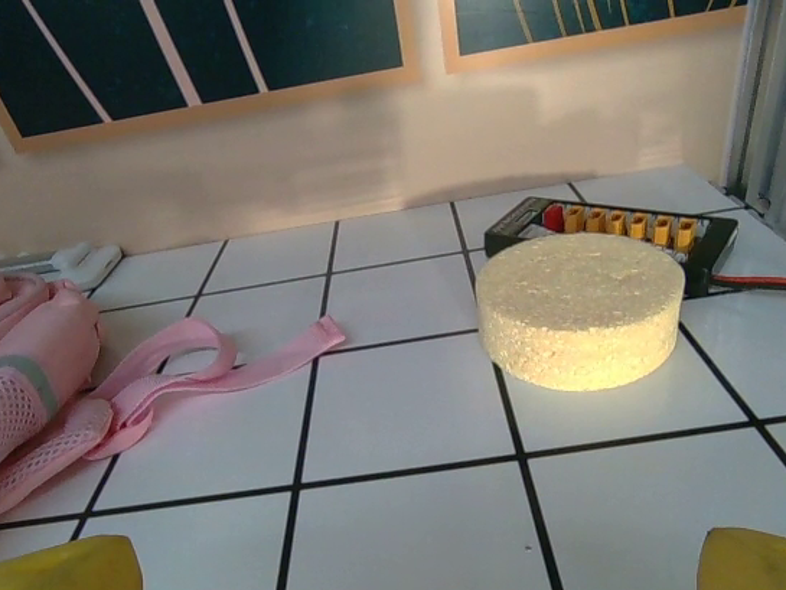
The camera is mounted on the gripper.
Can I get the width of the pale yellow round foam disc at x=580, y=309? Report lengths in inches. 3.7
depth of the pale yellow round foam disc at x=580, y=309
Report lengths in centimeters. 26.7
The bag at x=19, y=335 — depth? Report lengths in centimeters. 28.3
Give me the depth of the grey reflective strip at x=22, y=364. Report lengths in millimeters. 260
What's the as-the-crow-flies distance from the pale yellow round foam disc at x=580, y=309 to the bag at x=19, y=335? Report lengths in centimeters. 27.7
